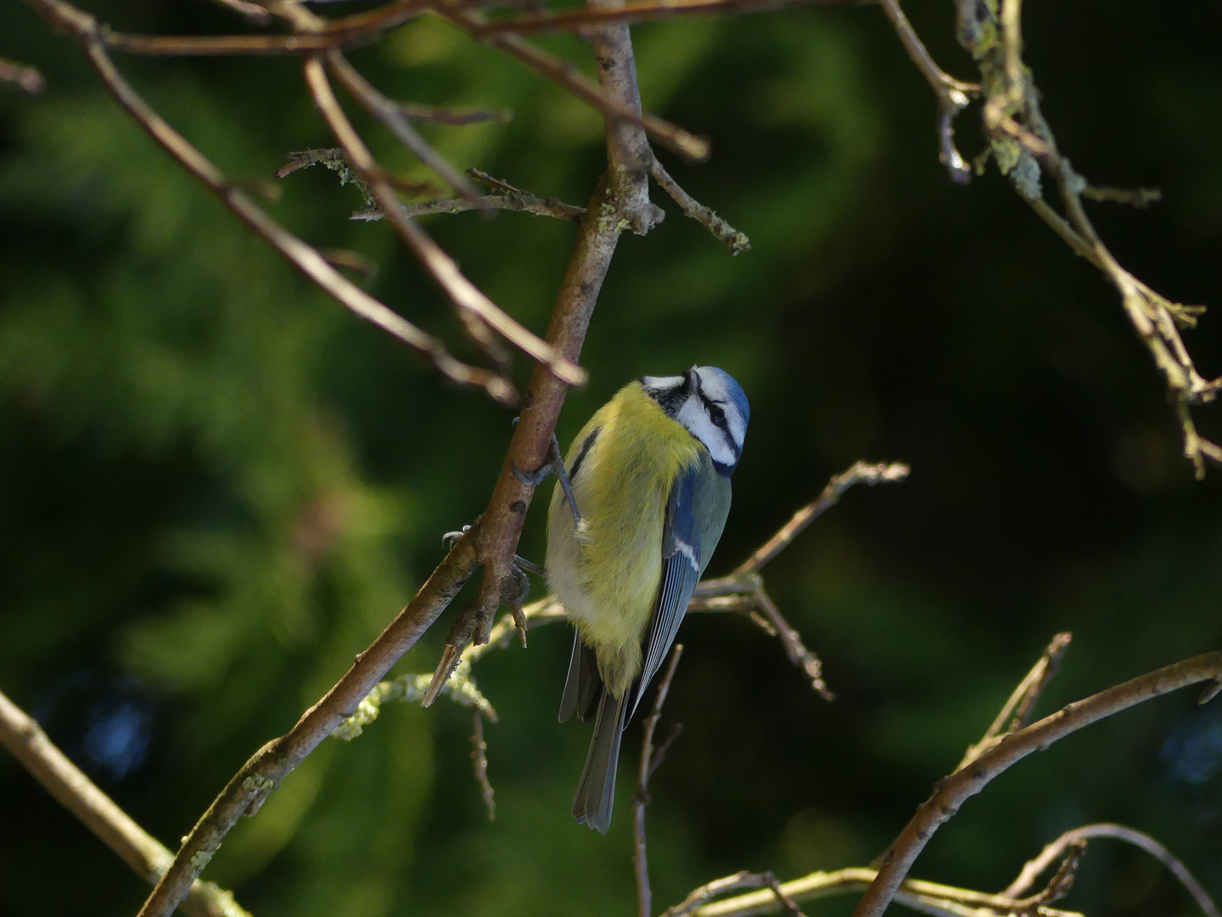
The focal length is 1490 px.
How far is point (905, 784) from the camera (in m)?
0.461
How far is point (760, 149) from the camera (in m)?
0.473
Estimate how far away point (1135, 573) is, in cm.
43.2
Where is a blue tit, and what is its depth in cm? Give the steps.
Pixel: (636, 547)
Opposite edges: (574, 814), (688, 371)
Span in pixels = √((688 − 574)² + (814 − 371)²) = 457 px
Physical span ≈ 11.0 cm
Distance = focal length × physical span / span in pixels = 1490 × 11.0 / 457 = 35.9 cm
